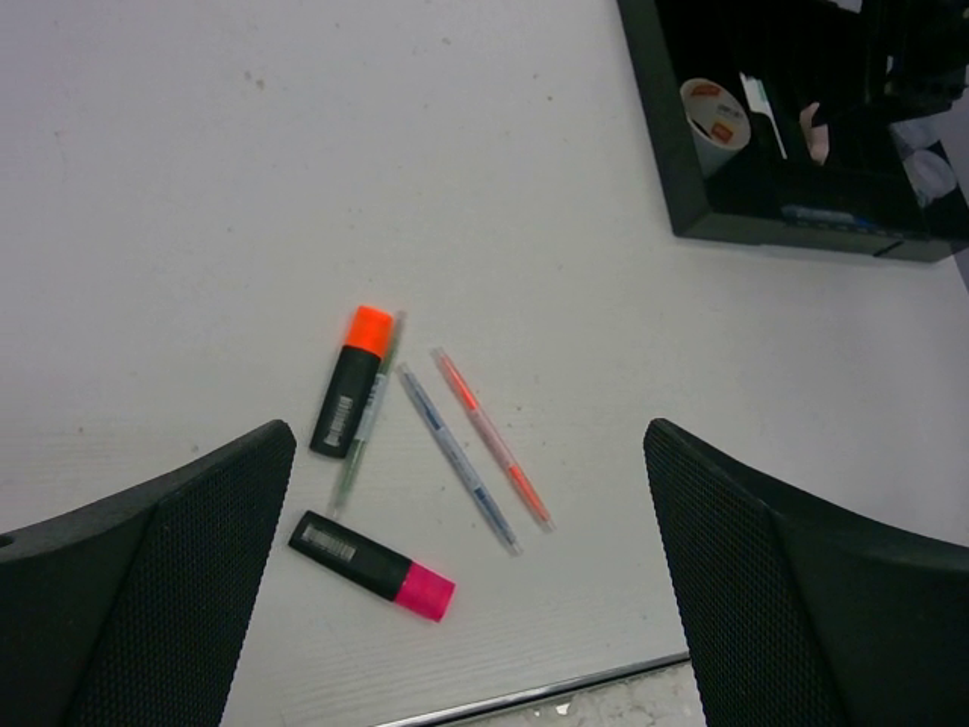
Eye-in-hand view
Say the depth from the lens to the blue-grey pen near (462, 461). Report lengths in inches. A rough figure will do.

16in.

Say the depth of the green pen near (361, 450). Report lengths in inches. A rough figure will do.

15in.

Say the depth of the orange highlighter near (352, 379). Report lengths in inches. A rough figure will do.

15in.

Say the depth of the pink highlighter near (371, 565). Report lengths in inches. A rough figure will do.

14in.

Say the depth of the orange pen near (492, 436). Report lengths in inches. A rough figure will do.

16in.

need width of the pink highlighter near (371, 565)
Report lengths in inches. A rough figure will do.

1in.

